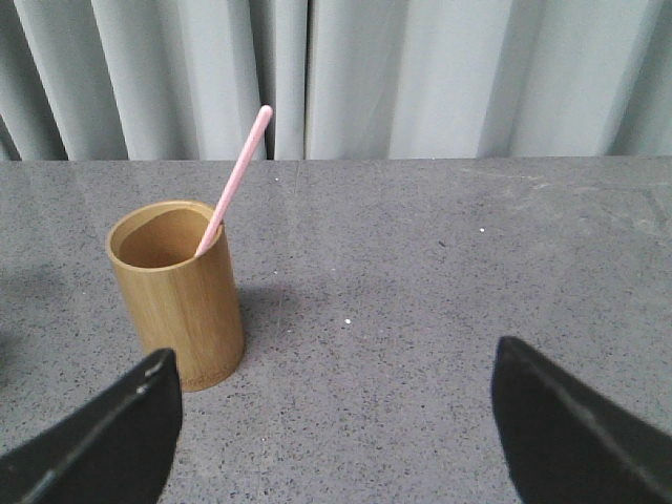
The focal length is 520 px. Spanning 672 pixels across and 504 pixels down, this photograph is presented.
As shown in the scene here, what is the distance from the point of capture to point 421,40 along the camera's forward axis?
2.128 ft

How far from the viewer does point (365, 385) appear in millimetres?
414

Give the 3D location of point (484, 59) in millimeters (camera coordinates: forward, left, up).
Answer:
(631, -184, 219)

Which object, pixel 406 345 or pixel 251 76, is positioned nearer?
pixel 406 345

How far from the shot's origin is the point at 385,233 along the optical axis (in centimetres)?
57.6

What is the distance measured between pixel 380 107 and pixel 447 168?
0.405ft

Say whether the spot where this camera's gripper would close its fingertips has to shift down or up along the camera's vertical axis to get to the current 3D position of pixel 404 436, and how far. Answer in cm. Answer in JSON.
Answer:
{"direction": "down", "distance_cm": 11.1}

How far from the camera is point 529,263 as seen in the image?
533 millimetres

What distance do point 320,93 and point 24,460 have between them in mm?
621

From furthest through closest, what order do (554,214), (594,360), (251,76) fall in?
(251,76) → (554,214) → (594,360)

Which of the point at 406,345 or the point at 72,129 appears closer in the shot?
the point at 406,345

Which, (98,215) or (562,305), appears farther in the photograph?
(98,215)

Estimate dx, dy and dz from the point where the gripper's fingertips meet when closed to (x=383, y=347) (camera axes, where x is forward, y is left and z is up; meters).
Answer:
(0.329, -0.041, -0.060)

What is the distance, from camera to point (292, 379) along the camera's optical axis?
41.9cm

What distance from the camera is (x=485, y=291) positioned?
1.642 ft

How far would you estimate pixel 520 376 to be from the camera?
9.9 centimetres

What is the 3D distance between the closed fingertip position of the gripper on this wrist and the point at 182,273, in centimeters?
24.1

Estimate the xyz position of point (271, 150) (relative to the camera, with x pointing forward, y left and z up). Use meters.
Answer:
(0.720, 0.085, 0.124)

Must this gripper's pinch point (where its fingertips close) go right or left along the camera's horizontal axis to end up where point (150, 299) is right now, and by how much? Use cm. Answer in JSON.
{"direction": "left", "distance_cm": 12.4}

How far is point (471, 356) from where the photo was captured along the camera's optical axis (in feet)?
1.434

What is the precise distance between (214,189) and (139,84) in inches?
6.38

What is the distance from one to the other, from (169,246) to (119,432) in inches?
13.46

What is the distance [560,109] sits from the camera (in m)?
0.694

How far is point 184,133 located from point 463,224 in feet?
1.327

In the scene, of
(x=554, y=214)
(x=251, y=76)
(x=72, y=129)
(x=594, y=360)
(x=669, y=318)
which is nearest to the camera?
(x=594, y=360)

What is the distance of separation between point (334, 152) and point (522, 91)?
0.261 meters

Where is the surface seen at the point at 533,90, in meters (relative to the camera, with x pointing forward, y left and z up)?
(0.688, -0.266, 0.197)
